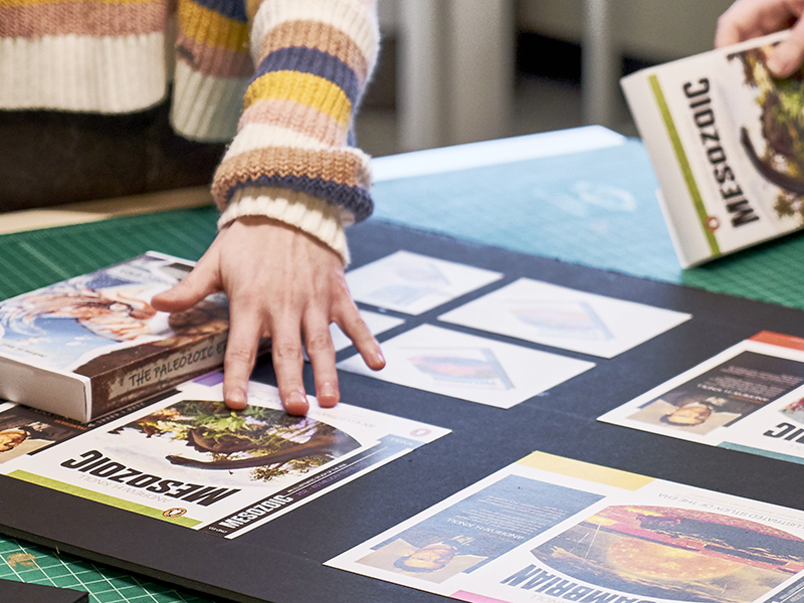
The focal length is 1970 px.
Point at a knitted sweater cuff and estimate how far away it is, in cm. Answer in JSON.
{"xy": [293, 214], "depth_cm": 114.5}
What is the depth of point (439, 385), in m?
1.089
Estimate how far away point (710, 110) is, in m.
1.302
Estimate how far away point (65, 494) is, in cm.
95.3
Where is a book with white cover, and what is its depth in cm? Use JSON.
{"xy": [80, 342], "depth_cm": 106.9}
